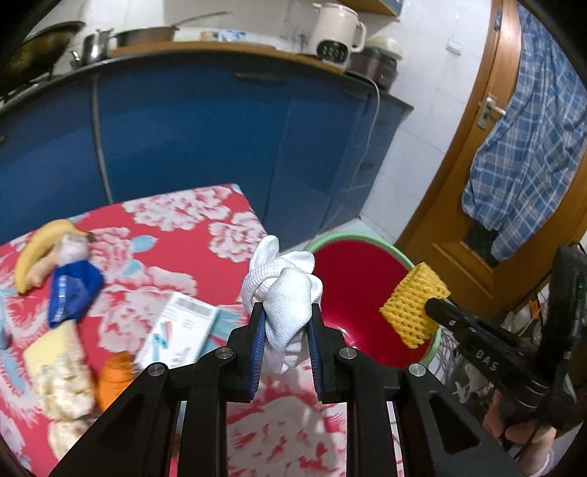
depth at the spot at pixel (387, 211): 123.5 centimetres
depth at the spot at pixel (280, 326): 10.2 centimetres
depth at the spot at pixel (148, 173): 40.3 centimetres
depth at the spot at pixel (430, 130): 84.6 centimetres
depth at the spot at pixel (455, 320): 14.7 centimetres
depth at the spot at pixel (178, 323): 18.0 centimetres
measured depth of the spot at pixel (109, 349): 15.5 centimetres
